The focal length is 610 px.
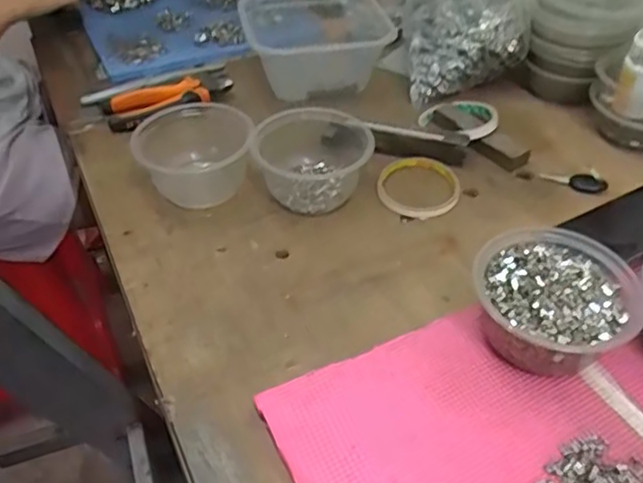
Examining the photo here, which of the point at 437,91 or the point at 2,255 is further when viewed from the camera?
the point at 2,255

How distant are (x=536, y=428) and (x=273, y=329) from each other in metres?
0.20

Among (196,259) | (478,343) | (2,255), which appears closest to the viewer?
(478,343)

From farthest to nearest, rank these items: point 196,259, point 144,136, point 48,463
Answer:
point 48,463 → point 144,136 → point 196,259

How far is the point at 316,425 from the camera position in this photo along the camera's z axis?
41.3cm

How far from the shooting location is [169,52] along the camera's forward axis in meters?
0.80

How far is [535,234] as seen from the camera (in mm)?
476

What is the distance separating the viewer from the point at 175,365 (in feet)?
1.53

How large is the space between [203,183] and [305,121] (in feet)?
0.39

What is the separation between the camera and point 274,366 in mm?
464

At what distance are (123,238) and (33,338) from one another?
1.110 feet

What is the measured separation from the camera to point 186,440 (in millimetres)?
427

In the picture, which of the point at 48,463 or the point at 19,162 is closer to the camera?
the point at 19,162

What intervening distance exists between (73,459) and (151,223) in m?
0.71

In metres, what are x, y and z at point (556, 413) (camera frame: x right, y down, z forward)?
(0.162, 0.119, 0.422)

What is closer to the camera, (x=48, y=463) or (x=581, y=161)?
(x=581, y=161)

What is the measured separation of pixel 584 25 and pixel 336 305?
0.44m

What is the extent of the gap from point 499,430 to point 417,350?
0.08 meters

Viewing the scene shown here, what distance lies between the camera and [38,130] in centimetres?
91.4

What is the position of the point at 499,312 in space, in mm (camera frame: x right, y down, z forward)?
(125, 50, 430)

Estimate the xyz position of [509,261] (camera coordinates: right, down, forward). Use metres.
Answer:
(0.140, 0.015, 0.454)

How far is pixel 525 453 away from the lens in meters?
0.40

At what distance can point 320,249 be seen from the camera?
554 millimetres
